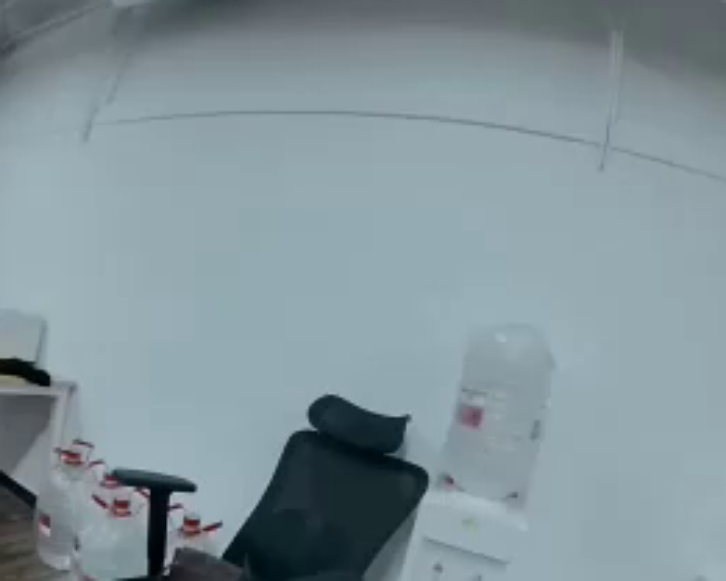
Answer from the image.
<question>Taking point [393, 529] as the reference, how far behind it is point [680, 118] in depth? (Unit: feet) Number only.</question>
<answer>1.2</answer>
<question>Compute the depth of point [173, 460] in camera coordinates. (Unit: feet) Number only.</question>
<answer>5.0</answer>
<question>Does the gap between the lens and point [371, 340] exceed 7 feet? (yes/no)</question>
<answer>no</answer>
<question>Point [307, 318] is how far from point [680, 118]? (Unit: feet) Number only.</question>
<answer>5.3</answer>
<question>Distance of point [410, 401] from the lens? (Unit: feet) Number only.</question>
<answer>4.4</answer>
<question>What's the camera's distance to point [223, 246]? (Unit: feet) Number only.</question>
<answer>5.7</answer>
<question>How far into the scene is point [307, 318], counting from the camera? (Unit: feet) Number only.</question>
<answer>5.0</answer>
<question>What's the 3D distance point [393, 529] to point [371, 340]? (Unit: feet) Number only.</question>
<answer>2.1</answer>
